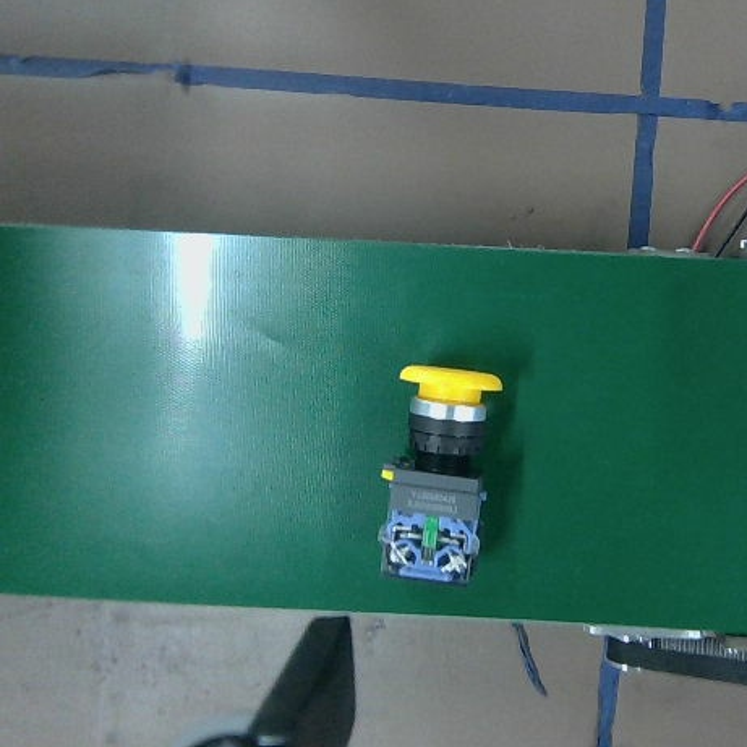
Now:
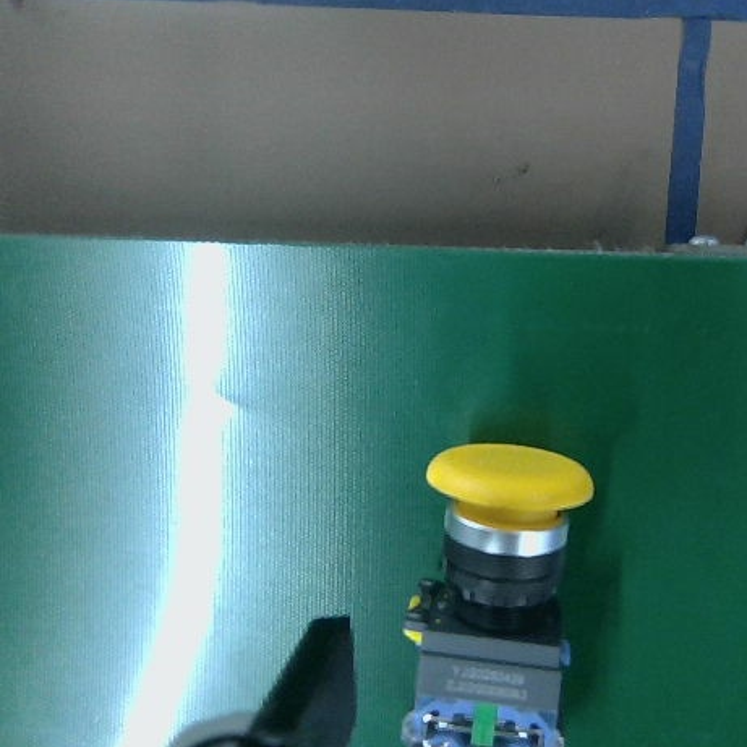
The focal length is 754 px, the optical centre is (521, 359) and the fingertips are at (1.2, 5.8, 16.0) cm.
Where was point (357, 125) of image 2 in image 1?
[411, 178]
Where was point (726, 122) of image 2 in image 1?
[668, 182]
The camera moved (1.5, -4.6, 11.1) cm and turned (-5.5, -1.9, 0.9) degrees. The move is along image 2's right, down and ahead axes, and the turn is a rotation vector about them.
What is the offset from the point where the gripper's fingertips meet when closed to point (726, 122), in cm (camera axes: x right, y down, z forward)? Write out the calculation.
In image 1: (668, 182)
Lens distortion: small
With the camera's turn undone = (668, 182) rotated by (5.5, 1.9, -0.9) degrees = (695, 99)
Shift in x = 695 − 726 = -31 px
Pixels from centre = 695 − 521 = 174 px
Depth = (focal length × move right − pixels from centre × move ahead) ÷ shift = (754 × 1.5 − 174 × 11.1) ÷ (-31) = (1131 − 1931.4) ÷ (-31) = -800.4 ÷ (-31) = 25.8 cm
Right of the camera = (x − centre x) × depth ÷ focal length = (726 − 521) × 25.8 ÷ 754 = 7.0 cm
Down from the camera = (y − centre y) × depth ÷ focal length = (122 − 359) × 25.8 ÷ 754 = -8.1 cm
From the fingertips = (right, down, depth) − fingertips = (7.0, -8.1, 25.8) − (1.2, 5.8, 16.0) = (5.8, -13.9, 9.8) cm
Would closing now pinch that exact spot? no
